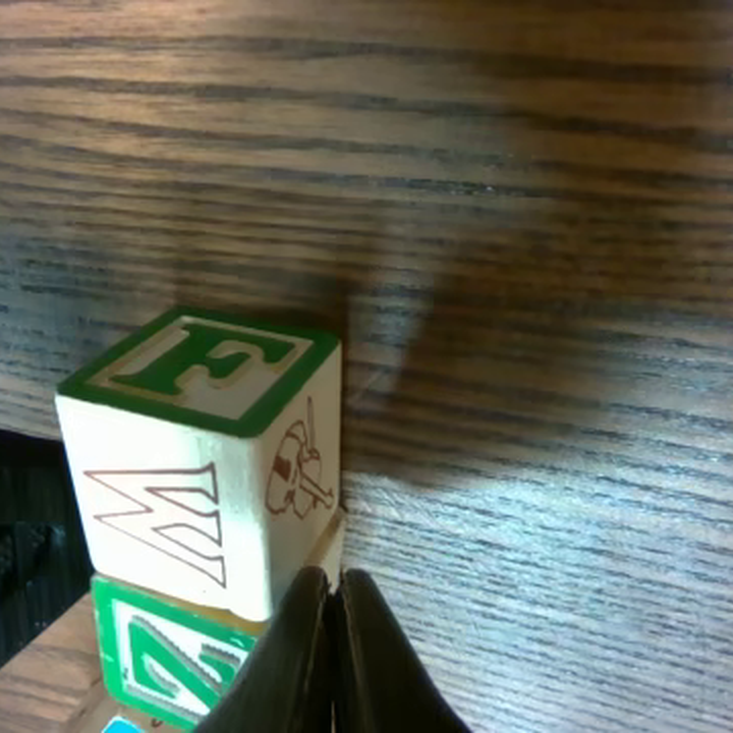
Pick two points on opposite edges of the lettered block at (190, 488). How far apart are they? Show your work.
Physical size ≈ 4.0 cm
Edge pixels: (172, 596), (220, 315)
Size in the image = √((220 − 172)² + (596 − 315)²) = 285 px
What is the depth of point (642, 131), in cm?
7.2
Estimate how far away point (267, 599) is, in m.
0.086
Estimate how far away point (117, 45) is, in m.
0.090
